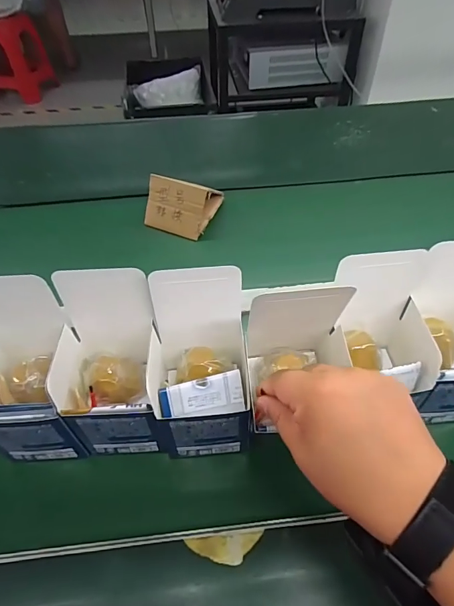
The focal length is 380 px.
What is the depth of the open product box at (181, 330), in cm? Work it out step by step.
Endpoints: (190, 268), (201, 456)
Real size: about 17.6 cm
Apparent size = sqrt((201 - 190)^2 + (456 - 268)^2) = 188 px
Distance = focal length * real size / apparent size = 380 * 17.6 / 188 = 35.6 cm
